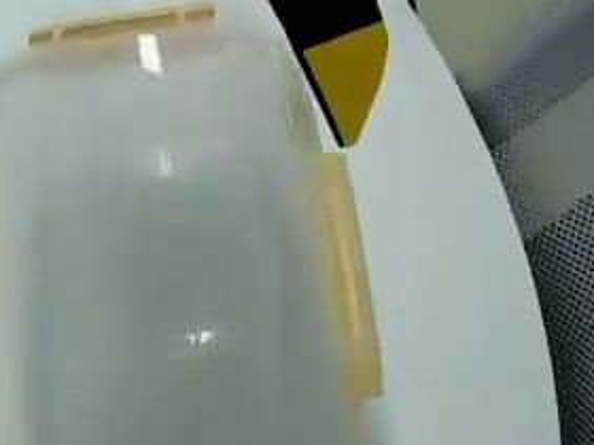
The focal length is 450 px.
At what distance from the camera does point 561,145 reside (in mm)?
215

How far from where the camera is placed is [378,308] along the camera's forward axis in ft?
0.610

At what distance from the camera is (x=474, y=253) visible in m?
0.203

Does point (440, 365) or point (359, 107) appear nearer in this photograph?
point (359, 107)

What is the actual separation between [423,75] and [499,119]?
0.051 metres

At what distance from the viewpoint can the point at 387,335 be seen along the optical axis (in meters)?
0.182

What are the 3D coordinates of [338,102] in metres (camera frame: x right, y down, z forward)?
(0.011, -0.030, 0.111)

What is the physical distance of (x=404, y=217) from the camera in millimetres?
203

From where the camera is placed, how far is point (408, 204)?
0.206 metres

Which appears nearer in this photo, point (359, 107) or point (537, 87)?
point (359, 107)

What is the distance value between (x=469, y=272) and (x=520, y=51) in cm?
12.0

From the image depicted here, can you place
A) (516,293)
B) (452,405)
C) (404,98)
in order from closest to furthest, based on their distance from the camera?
1. (452,405)
2. (516,293)
3. (404,98)

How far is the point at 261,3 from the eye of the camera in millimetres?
241

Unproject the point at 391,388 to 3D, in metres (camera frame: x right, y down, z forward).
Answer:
(0.041, 0.067, 0.174)

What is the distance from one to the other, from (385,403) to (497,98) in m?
0.173

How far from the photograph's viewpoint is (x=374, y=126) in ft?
0.720

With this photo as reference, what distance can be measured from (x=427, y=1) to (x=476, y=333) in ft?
5.050

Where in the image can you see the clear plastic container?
(145, 329)
